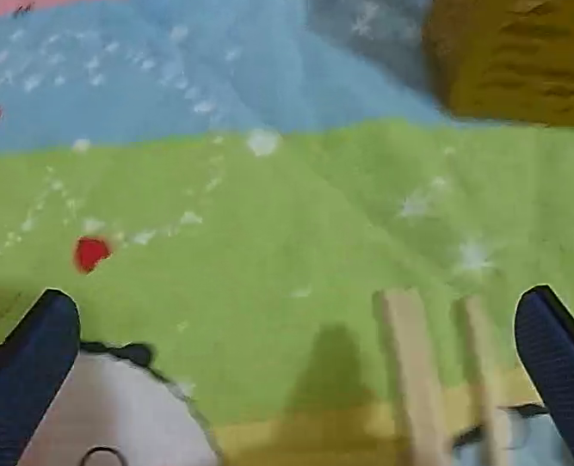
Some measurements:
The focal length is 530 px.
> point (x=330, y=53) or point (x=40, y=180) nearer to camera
point (x=40, y=180)
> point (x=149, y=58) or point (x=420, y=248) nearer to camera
point (x=420, y=248)
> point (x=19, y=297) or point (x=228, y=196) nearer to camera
point (x=19, y=297)
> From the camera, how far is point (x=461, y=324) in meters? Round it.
0.18
